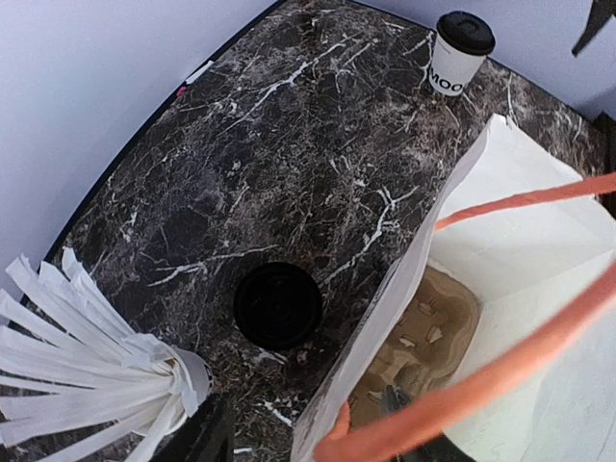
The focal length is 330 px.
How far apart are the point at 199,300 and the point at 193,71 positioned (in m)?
0.396

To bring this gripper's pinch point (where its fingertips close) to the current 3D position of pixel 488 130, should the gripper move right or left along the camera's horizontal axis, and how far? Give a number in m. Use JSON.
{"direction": "right", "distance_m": 0.081}

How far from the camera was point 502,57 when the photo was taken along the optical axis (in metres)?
0.539

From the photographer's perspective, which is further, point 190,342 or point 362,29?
point 362,29

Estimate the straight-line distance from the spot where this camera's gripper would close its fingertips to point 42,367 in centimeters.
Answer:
20.6

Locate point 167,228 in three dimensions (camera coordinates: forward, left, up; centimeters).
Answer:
(40.2, 17.0, 0.5)

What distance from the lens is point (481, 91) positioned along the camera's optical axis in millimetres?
468

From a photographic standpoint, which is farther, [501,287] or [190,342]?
[190,342]

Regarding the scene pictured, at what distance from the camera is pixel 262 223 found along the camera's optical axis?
400 millimetres

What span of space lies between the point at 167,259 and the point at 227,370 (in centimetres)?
15.3

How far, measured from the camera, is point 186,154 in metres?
0.440

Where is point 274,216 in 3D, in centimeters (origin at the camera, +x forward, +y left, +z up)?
(40.3, 3.1, 2.0)

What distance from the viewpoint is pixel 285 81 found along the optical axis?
0.480m

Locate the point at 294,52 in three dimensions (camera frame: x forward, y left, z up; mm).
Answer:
(505, 10, 306)

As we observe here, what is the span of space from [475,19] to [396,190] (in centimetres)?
28.9

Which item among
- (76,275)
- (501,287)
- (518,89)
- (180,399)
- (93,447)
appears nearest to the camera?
(76,275)

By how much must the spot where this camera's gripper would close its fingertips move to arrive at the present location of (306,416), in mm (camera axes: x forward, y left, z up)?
(228, -5, -145)

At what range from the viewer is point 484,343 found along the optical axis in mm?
275

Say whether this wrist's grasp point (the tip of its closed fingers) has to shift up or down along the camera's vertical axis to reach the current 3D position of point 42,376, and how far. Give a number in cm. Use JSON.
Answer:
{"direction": "down", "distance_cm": 4.8}

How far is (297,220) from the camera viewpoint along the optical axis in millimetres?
400

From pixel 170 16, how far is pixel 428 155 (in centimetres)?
43.7

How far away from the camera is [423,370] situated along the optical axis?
1.021 feet

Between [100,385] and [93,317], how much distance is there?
100 mm

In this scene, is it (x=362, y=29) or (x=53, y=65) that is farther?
(x=362, y=29)

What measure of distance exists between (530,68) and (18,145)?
892 mm

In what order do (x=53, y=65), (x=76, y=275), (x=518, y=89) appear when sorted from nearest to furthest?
(x=76, y=275) < (x=53, y=65) < (x=518, y=89)

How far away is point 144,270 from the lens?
1.261 ft
